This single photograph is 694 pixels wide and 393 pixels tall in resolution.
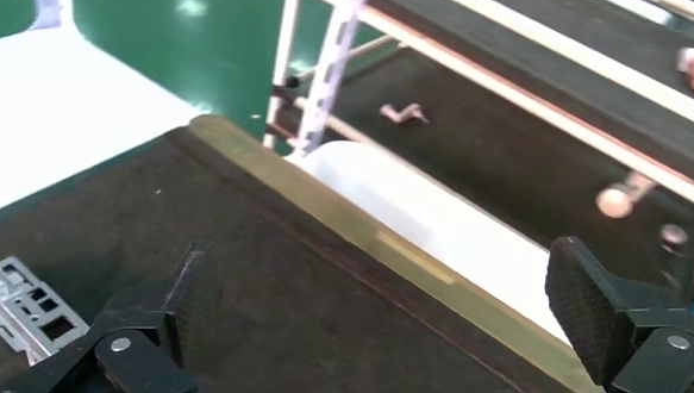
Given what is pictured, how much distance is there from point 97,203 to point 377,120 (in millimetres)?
950

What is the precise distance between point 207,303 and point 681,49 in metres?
1.36

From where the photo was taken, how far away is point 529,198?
1.23 meters

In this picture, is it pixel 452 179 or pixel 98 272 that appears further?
pixel 452 179

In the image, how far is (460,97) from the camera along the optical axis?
148.7cm

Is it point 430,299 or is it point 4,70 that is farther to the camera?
point 4,70

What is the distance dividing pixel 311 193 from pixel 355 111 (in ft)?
2.81

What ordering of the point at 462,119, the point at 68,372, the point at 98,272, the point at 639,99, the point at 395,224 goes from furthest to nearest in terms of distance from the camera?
the point at 462,119 > the point at 639,99 > the point at 395,224 > the point at 98,272 > the point at 68,372

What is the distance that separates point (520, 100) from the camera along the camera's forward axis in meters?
0.91

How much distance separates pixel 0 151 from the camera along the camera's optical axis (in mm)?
573

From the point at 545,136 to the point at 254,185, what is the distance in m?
1.22

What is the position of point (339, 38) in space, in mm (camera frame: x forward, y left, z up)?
(565, 7, 168)

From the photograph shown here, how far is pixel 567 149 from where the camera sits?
1.45 metres

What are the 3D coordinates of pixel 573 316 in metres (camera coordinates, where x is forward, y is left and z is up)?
(0.142, -0.063, -0.034)

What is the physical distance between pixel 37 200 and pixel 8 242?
0.04 m

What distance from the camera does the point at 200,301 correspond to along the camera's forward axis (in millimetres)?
138

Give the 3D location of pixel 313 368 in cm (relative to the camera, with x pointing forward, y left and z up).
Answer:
(34.7, 2.3, -11.8)

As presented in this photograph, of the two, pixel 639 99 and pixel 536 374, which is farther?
pixel 639 99

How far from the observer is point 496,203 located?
3.885ft

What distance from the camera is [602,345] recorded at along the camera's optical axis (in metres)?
0.12

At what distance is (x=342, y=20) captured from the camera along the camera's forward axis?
55.5 centimetres

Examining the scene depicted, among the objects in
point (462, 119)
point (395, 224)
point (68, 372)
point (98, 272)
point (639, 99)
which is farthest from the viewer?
point (462, 119)

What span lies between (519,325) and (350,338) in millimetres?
147
